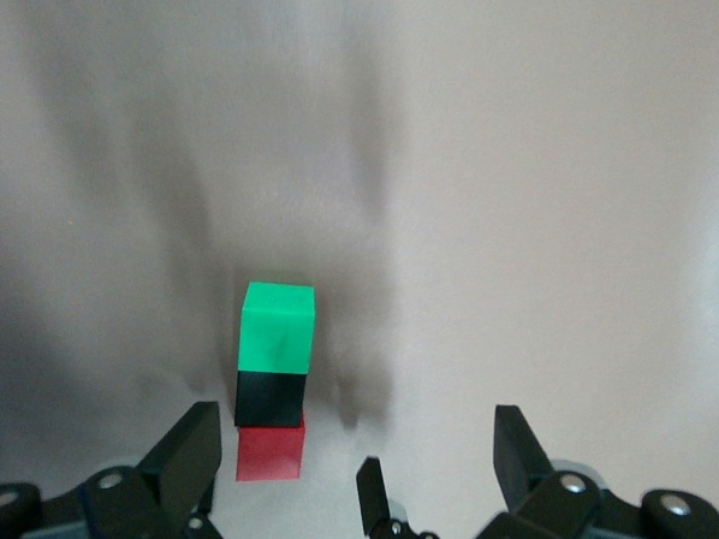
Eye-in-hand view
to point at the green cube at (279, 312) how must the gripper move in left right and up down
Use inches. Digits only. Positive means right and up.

-1.6, 1.3

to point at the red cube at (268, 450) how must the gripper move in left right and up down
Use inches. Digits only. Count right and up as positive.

-2.0, -1.8

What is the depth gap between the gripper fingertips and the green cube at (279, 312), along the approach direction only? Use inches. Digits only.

2.2

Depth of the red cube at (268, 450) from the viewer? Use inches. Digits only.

9.5

